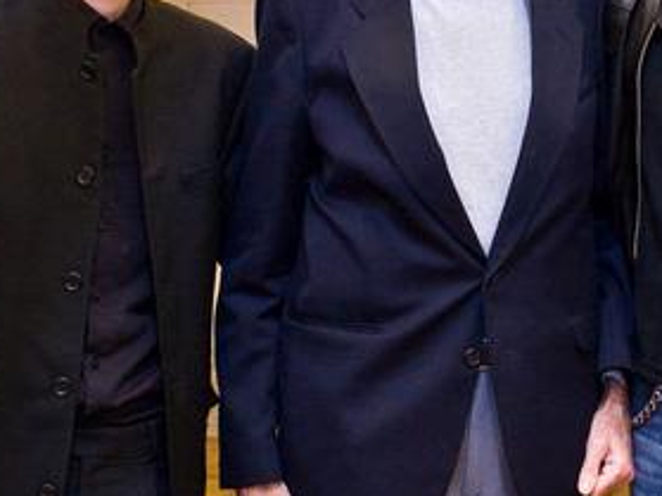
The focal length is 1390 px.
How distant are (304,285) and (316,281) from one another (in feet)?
0.08

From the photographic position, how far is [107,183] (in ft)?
6.59

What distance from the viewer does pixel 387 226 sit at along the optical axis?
1890 millimetres

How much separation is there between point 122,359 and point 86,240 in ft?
0.57

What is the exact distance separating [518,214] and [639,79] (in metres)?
0.27

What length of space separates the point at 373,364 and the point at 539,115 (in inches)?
16.1

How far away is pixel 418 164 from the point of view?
1.86 meters

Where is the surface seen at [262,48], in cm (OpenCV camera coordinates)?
(-10, -28, 196)

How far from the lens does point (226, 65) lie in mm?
2150

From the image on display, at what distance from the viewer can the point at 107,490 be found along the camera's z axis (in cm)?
199

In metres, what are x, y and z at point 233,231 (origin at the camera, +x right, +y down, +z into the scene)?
(-0.14, -0.02, 2.00)

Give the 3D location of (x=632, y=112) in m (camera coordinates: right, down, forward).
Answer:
(0.43, -0.19, 1.96)

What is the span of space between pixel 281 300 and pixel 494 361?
1.03 ft

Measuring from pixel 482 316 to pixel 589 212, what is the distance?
0.24m

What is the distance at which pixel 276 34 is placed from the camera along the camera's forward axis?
6.38 ft

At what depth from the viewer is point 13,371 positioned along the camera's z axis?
6.40ft

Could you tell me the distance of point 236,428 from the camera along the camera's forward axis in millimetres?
1940

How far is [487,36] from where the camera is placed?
1936 millimetres
